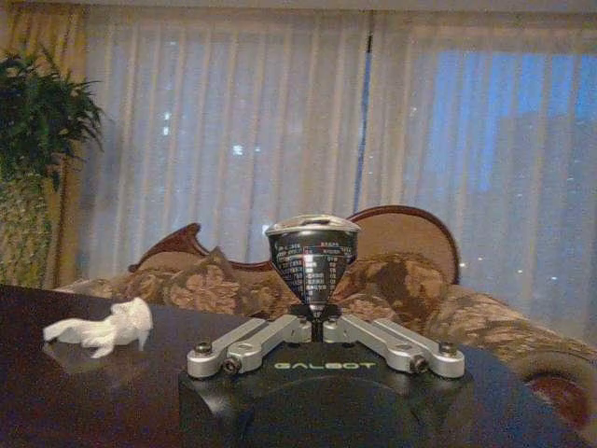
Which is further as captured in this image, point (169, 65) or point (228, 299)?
point (169, 65)

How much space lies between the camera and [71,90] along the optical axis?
6.528 ft

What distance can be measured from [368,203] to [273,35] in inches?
53.04

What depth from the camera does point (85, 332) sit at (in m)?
0.44

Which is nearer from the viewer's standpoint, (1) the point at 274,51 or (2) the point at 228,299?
(2) the point at 228,299

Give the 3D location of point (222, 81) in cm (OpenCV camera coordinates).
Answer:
(-51.2, -103.5, 259.9)

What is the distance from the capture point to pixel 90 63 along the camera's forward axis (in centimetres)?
272.5

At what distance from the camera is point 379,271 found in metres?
1.58

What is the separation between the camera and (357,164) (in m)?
2.49

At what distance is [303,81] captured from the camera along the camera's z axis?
2518 mm

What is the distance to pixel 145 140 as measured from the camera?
8.820ft

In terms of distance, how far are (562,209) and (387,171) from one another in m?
1.12

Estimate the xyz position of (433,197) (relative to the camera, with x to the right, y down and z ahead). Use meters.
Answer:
(0.927, -0.194, 2.431)

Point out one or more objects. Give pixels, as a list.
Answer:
- small silvery can [312,255]

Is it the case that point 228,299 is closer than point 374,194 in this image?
Yes

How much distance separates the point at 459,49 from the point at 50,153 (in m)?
2.62

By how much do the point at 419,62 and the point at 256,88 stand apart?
44.13 inches

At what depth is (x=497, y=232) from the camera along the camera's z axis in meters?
2.36
